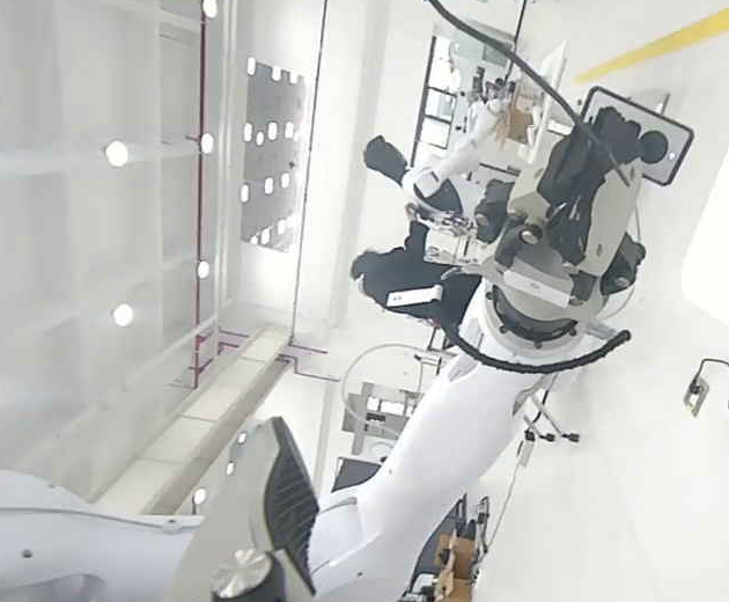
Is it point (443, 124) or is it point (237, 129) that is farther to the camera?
point (237, 129)

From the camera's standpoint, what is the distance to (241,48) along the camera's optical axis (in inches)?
316.53

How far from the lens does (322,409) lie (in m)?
7.477

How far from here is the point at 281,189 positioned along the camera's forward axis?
26.657 ft

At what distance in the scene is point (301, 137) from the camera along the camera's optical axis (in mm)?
7968

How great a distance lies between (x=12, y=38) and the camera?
5728 mm

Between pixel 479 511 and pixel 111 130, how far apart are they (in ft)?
17.656

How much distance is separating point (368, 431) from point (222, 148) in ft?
13.722

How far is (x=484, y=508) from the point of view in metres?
4.180

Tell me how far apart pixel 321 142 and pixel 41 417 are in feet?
14.628

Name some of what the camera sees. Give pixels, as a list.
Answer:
- tie (499, 48)

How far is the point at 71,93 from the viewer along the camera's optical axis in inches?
247.52

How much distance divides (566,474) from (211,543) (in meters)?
2.872

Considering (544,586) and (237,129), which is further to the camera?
(237,129)

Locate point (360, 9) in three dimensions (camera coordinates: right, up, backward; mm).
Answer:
(128, 3592, -7520)

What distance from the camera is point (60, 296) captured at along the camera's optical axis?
632.0cm

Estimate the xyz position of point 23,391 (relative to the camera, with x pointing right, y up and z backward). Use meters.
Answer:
(-2.915, -0.939, -5.982)

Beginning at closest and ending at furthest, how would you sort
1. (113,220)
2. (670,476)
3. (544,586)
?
1. (670,476)
2. (544,586)
3. (113,220)
